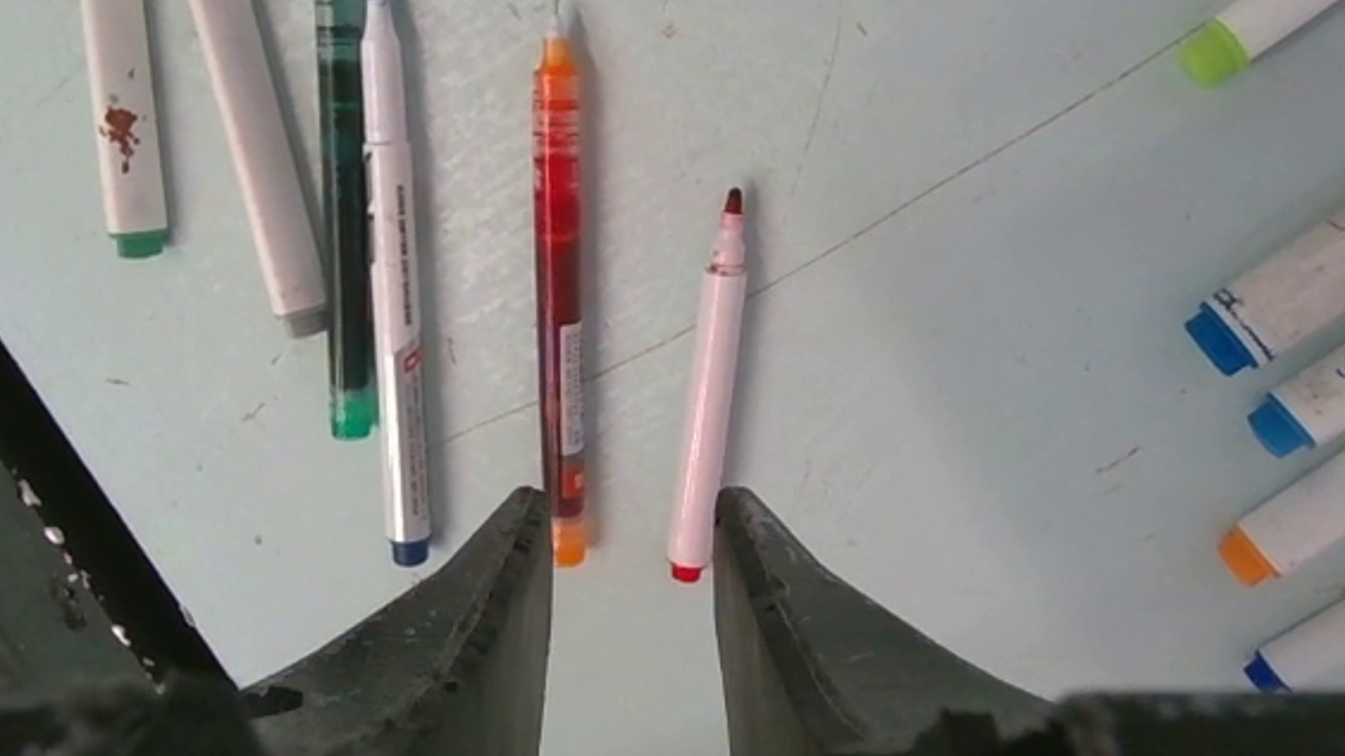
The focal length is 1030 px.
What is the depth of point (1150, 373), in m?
0.20
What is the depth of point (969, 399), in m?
0.21
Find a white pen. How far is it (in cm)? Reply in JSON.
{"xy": [389, 158], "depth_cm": 21.8}
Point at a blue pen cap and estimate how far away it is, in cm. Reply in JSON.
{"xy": [1210, 335], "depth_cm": 18.6}
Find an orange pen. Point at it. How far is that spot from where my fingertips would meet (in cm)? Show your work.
Where the fingertips would meet: at (628, 509), depth ~ 14.9 cm
Orange pen: at (559, 103), depth ~ 20.5 cm
Forward = object depth - fingertip depth = 20.5 - 14.9 = 5.6 cm
Right of the fingertips ~ -1.4 cm
Down from the fingertips ~ -7.4 cm
Straight-line distance = sqrt(forward**2 + right**2 + down**2) = sqrt(5.6**2 + (-1.4)**2 + (-7.4)**2) = 9.4 cm
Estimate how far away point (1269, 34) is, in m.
0.17
